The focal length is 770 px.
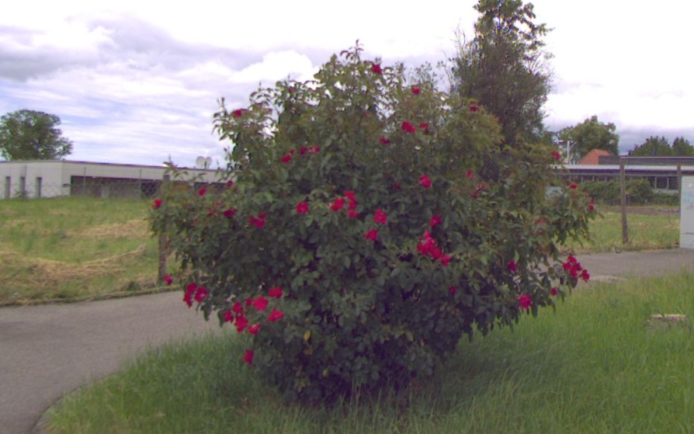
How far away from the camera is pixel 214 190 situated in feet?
13.2

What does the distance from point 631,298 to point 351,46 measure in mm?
4758

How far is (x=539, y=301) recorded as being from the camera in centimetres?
767

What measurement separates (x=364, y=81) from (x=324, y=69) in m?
0.23

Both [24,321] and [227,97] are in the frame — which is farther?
[24,321]

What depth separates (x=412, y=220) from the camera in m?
4.31

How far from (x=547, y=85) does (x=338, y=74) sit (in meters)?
42.6

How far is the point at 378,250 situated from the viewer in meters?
4.21

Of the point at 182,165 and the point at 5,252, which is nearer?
the point at 182,165

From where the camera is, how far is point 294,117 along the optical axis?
15.7ft

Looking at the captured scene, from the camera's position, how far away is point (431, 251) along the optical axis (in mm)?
4365

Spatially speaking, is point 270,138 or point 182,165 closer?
point 182,165

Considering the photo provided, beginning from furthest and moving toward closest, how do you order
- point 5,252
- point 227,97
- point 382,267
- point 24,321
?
1. point 5,252
2. point 24,321
3. point 227,97
4. point 382,267

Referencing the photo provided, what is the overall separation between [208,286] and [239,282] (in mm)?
189

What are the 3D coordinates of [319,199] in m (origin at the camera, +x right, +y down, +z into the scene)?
(-0.14, -0.09, 4.17)

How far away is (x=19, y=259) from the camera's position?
10347 mm

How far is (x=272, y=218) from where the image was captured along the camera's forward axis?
431cm

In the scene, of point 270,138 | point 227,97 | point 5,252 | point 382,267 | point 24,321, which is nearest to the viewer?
point 382,267

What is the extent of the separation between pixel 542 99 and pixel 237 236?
158 feet

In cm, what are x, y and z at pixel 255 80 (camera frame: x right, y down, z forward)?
(-61, -88, 516)

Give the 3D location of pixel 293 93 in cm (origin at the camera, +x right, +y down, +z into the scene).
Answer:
(-32, -72, 469)

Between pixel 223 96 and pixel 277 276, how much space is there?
3.38 ft

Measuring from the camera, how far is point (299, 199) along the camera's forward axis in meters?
4.22
